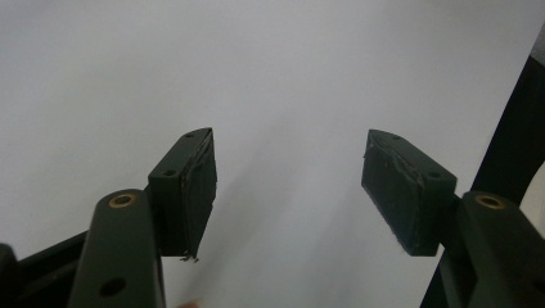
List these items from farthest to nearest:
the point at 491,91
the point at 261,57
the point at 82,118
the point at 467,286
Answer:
the point at 491,91
the point at 261,57
the point at 82,118
the point at 467,286

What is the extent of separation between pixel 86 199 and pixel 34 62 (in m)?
0.082

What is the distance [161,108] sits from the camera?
0.151 m

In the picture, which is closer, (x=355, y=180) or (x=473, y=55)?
(x=355, y=180)

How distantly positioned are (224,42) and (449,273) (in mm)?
159

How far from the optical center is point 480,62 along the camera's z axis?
0.200m

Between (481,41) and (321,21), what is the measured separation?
0.124 meters

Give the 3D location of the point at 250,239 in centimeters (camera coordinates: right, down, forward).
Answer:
(-1.1, 4.2, 13.8)

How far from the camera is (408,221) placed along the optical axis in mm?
81

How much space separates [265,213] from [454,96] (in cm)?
15.0

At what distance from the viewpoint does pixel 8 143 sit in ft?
0.438

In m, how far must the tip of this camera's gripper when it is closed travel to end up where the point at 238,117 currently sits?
0.057

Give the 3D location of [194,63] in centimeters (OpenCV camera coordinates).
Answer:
(-4.6, -5.3, 16.3)

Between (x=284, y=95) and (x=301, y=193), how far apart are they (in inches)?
2.31

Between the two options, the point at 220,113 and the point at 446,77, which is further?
the point at 446,77

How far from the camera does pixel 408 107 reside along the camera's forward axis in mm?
178

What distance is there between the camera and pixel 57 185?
131 mm

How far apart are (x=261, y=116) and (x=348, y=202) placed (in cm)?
6.8

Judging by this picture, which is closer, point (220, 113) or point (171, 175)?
point (171, 175)

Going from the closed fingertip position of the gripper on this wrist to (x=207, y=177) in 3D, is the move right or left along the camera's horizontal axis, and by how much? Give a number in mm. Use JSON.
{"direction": "left", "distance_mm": 28}

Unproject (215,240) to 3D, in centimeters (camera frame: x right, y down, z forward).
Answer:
(-2.8, 4.2, 13.6)

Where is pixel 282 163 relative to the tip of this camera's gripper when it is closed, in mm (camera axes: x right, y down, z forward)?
(1, 10, 45)

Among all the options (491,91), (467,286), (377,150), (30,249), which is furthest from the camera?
(491,91)

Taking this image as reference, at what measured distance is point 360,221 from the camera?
0.151 meters

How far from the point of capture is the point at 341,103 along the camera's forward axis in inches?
6.72

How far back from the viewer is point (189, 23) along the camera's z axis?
0.559ft

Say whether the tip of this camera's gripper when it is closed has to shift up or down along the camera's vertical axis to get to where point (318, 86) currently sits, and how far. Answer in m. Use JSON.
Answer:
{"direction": "up", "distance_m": 0.037}
